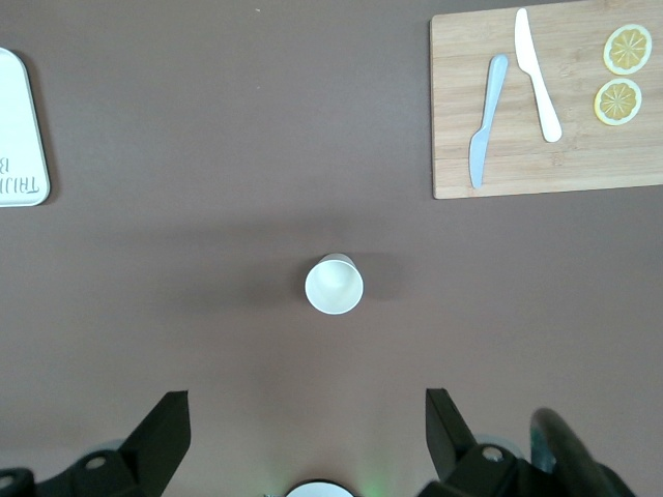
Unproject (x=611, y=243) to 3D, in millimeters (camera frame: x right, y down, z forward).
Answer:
(405, -9, 579)

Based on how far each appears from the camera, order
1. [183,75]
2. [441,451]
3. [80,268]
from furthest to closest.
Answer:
[80,268], [183,75], [441,451]

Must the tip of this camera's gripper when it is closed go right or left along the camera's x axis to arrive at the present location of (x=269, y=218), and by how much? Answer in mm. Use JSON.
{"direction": "left", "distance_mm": 85}

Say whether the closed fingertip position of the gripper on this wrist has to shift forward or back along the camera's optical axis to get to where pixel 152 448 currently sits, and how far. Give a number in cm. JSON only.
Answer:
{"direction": "back", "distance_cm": 4.5}

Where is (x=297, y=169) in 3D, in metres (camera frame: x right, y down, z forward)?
(-0.052, -0.117, 0.580)

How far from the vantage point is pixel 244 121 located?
0.569m

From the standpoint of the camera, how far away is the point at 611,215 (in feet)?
1.873

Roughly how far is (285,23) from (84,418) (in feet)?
2.359

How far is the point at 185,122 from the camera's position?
1.881ft

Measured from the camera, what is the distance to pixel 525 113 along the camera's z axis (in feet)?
1.761

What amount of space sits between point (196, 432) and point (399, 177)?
1.775 feet

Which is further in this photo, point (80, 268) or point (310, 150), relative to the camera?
point (80, 268)

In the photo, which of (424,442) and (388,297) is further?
(424,442)

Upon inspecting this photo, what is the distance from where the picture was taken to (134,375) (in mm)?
665

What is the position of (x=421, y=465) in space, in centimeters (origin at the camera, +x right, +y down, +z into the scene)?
(14.8, 36.6, 67.6)

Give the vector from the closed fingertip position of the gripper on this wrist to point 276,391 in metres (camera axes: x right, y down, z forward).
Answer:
(-0.084, 0.174, 0.495)

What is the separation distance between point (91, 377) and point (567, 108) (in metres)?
0.839

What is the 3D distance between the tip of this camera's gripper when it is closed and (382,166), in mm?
454

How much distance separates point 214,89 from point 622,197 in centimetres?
59.6

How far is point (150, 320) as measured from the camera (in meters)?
0.643

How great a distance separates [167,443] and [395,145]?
0.505m

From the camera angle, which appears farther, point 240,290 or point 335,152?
point 240,290

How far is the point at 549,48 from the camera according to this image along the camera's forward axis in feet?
1.701

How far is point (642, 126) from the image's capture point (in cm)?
53.3

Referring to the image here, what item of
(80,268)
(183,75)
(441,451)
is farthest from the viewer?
(80,268)

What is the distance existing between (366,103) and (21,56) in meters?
0.493

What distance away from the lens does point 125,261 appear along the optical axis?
2.045 ft
